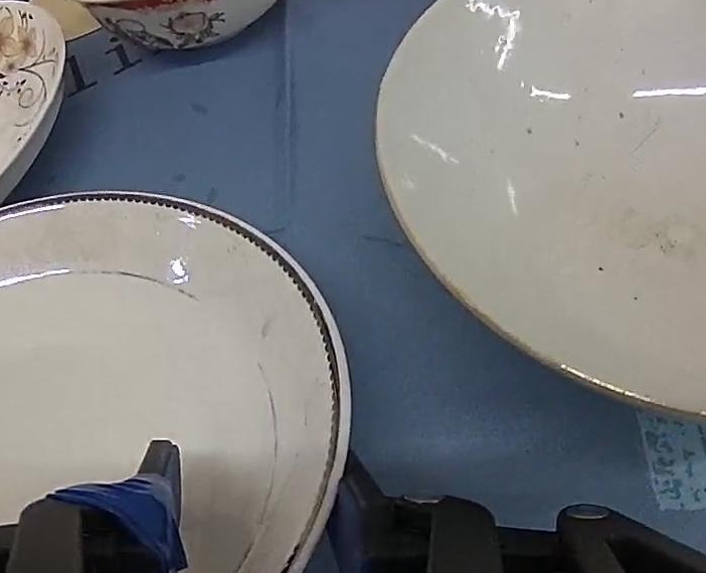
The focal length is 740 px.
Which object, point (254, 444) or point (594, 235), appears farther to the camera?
point (594, 235)

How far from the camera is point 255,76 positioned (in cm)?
28.3

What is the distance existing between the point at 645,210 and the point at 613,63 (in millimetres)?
45

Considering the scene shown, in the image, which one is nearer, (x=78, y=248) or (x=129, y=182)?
(x=78, y=248)

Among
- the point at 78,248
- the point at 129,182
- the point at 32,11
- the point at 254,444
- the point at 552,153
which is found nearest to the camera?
the point at 254,444

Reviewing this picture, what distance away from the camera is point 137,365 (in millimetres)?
172

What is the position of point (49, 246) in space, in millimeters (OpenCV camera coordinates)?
(-79, -10, 185)

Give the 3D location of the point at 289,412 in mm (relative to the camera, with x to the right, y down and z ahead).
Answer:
(-13, 25, 149)

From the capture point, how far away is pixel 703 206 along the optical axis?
197 millimetres

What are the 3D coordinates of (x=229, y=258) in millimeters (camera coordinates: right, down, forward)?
(-28, -6, 168)

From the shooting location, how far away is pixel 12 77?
0.304 m

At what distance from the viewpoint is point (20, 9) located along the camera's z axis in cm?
30.1

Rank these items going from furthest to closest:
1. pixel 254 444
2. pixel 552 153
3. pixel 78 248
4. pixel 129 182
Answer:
pixel 129 182 → pixel 552 153 → pixel 78 248 → pixel 254 444

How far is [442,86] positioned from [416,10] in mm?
122

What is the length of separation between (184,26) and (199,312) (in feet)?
0.473

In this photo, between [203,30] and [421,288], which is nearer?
[421,288]

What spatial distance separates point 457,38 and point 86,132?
0.163 m

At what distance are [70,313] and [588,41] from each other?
16.4 cm

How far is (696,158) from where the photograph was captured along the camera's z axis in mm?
203

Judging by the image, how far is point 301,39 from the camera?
292 mm

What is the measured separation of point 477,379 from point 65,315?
0.108m

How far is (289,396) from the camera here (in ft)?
0.495

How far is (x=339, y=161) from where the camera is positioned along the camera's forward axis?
248 millimetres
